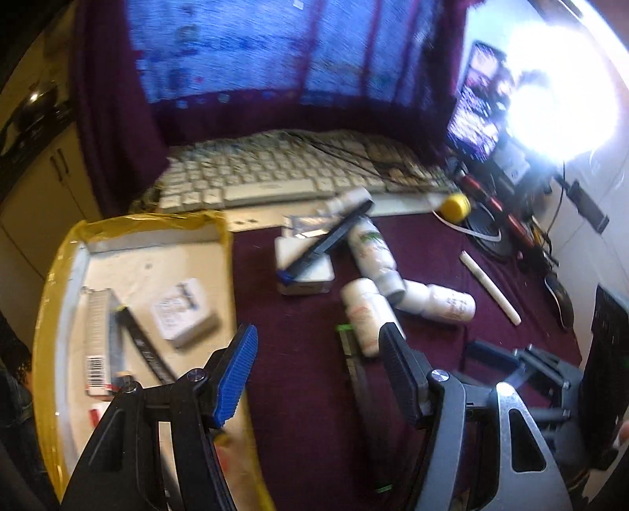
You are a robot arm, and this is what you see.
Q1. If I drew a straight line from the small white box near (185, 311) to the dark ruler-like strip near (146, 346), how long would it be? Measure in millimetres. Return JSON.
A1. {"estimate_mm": 47}

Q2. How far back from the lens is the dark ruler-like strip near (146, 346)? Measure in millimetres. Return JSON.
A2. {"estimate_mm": 149}

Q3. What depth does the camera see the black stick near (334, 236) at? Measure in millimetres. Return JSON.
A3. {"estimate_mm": 221}

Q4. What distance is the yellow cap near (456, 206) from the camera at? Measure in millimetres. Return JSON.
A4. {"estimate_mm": 303}

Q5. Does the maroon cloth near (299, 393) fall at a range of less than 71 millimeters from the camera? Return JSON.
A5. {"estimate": false}

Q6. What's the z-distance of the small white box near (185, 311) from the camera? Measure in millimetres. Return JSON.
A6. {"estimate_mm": 164}

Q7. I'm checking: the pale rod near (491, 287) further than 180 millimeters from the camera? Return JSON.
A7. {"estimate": true}

